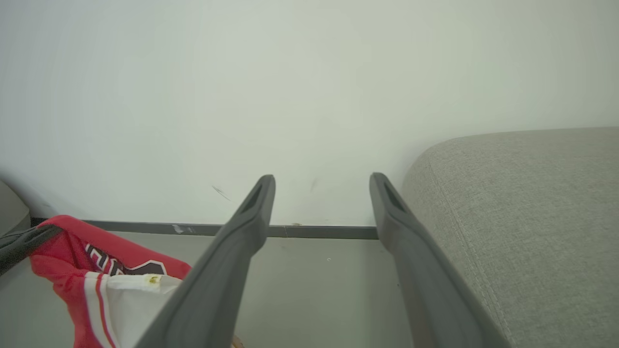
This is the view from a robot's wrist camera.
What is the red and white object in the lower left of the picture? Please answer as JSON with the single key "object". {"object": "jersey"}
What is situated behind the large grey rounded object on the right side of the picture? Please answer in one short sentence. A white wall is behind the large grey object.
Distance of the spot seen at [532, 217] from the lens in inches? I'd say 8.2 inches.
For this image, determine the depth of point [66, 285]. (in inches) 7.9 inches.
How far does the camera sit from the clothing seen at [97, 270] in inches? 9.0 inches or so.
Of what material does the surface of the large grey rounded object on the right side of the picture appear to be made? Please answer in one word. Fabric
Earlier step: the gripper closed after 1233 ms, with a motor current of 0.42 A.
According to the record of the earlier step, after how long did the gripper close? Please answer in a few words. After 1233 ms
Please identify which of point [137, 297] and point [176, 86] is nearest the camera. Point [137, 297], by the look of it.
